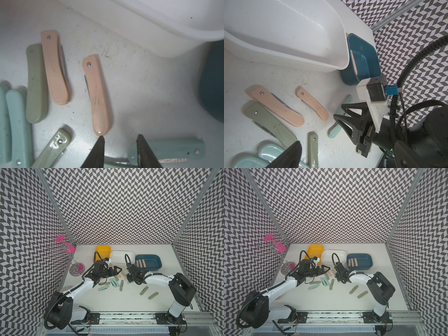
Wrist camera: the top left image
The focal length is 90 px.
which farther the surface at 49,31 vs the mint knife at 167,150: the surface at 49,31
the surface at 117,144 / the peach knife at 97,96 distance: 6.6 cm
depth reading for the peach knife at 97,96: 12.8 cm
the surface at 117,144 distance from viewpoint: 12.4 cm
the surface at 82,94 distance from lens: 13.4 cm
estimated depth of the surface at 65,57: 14.0 cm
